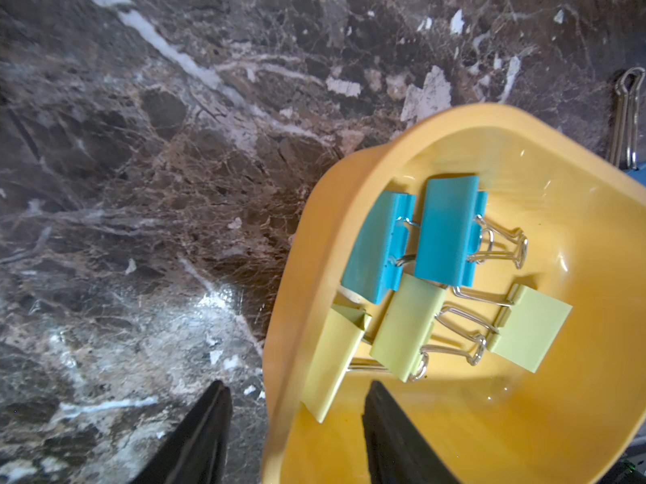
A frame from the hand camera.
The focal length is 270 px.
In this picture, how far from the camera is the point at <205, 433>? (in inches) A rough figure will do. Roughly 3 inches.
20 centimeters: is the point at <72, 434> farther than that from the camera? Nope.
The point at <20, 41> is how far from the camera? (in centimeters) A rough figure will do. Roughly 8 centimeters.
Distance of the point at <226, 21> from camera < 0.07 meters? Nope.
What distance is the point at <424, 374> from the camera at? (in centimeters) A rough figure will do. Roughly 20 centimeters.
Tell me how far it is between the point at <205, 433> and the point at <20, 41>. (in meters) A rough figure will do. Roughly 0.13 meters.
